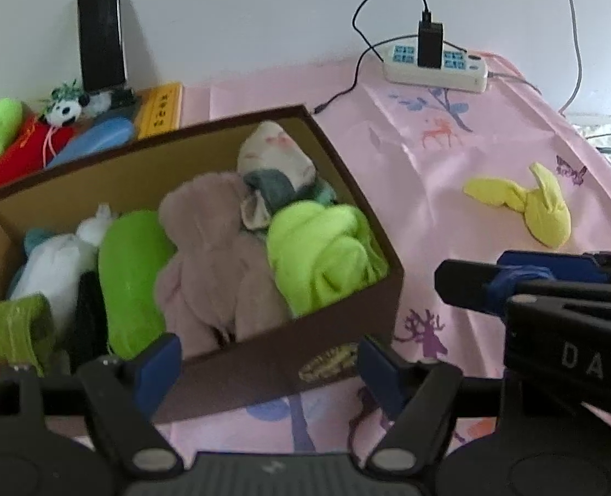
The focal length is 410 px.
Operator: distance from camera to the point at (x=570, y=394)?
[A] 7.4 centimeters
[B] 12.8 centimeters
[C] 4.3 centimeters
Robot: A
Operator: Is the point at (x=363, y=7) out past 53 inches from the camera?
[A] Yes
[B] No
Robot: B
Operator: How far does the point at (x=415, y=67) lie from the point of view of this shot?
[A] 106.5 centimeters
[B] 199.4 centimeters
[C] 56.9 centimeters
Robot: C
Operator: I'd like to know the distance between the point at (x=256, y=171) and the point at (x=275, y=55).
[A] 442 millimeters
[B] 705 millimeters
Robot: A
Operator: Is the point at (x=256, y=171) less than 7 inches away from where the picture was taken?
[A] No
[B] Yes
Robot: A
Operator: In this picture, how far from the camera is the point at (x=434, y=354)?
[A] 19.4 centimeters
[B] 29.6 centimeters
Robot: B
